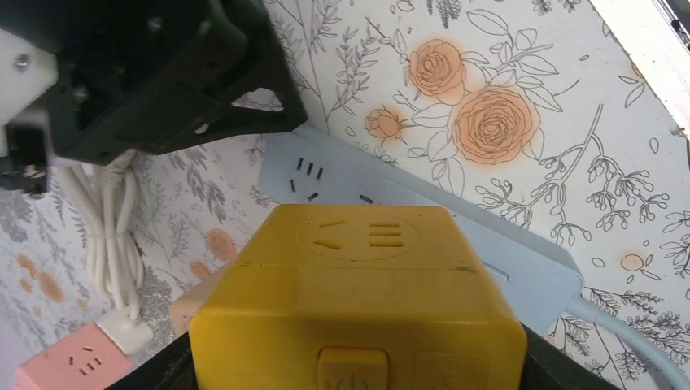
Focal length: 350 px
### Tell me the distance from the viewpoint to the spot at (382, 77). (Unit: inches) Leave out the unit.
7.5

### Tell me how far into the scene the spot at (643, 262) sits, measured from the camera. (Unit: inches) Leave out the unit.
6.7

### How far away does the spot at (258, 70) sit from the point where this was shot, in inches? Leave out the unit.
4.7

### How far away from the viewer does the spot at (456, 140) sit, in inches? Leave out the unit.
7.3

### Give me the depth of the spot at (32, 223). (Unit: inches) Leave out the unit.
14.8

### Please report the distance between the lens and the spot at (229, 58). (Unit: inches) Leave out the unit.
3.8

